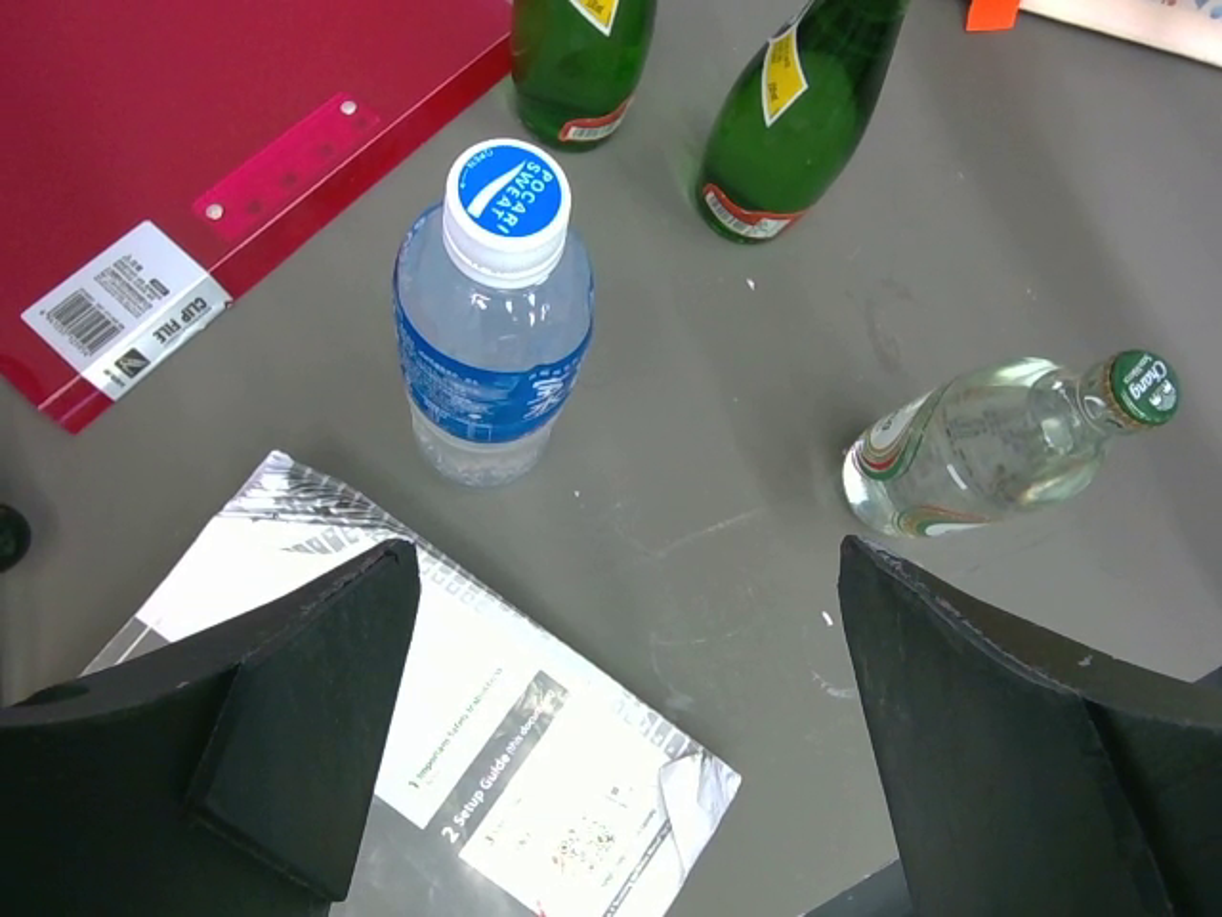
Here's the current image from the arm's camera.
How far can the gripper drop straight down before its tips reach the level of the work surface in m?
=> I'd estimate 0.216m.
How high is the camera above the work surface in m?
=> It's 0.363m up.
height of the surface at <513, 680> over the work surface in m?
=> Its height is 0.015m.
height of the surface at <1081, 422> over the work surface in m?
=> Its height is 0.145m.
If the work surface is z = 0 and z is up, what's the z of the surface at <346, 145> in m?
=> It's 0.015m up.
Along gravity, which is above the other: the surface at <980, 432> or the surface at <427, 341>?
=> The surface at <427, 341> is higher.
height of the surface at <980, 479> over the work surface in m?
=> Its height is 0.106m.
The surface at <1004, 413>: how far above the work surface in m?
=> It's 0.124m up.
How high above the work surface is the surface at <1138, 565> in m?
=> Its height is 0.000m.
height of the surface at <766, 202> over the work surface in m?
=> Its height is 0.047m.
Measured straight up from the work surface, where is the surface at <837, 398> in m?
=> It's 0.000m up.
